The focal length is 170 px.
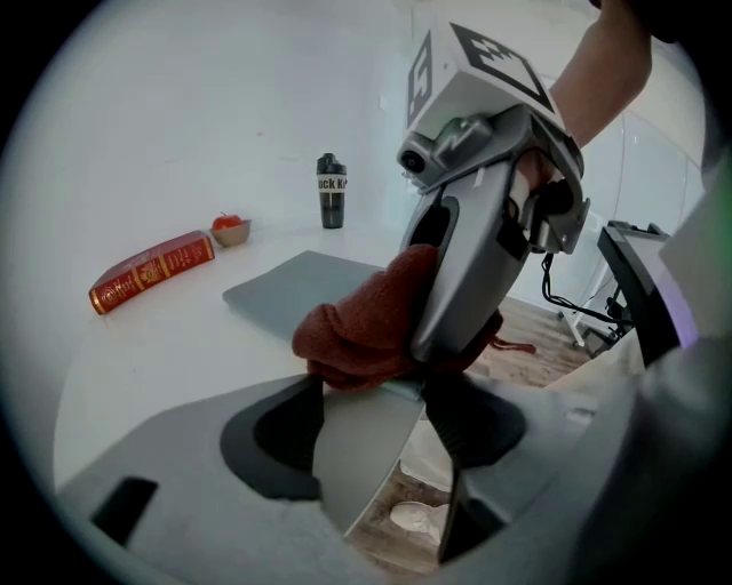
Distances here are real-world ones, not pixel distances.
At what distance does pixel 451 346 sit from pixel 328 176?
1.660 feet

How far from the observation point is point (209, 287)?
203mm

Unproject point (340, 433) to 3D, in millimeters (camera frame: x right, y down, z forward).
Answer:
(-16, 80, 80)

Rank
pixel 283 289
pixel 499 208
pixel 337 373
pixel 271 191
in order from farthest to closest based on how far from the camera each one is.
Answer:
pixel 271 191 > pixel 283 289 > pixel 337 373 > pixel 499 208

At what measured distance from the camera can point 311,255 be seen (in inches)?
10.87

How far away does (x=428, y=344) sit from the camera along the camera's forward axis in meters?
0.090

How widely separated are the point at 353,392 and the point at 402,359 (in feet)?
0.126

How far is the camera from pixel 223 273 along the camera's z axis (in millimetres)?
239

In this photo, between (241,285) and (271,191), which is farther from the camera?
(271,191)

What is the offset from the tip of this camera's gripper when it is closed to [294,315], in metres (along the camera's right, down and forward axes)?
(-0.077, -0.030, 0.043)

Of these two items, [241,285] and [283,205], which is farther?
[283,205]

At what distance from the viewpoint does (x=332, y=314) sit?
0.086 meters

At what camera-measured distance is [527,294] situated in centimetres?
181.1

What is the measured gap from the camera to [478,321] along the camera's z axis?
8.6 cm

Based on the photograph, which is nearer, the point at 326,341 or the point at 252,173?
the point at 326,341

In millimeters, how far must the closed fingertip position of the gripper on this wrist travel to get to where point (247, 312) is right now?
139

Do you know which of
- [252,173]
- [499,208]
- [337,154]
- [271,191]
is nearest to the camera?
[499,208]

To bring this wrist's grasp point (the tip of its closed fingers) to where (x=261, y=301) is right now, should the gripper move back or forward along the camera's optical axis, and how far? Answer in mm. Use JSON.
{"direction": "forward", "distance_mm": 56}

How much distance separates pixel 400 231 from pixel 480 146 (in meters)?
0.449

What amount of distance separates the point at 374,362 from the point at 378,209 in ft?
3.761

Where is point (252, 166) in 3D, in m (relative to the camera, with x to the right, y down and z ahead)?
(-0.363, -0.391, 0.408)

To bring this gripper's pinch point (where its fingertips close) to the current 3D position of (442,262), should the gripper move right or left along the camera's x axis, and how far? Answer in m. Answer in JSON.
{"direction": "right", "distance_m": 0.035}

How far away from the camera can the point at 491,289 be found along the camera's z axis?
79 mm

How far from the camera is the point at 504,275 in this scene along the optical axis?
0.251ft

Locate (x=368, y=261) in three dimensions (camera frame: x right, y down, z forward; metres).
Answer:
(0.001, -0.052, 0.293)

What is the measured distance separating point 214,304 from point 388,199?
118.7 cm

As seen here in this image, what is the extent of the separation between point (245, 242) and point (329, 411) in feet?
1.520
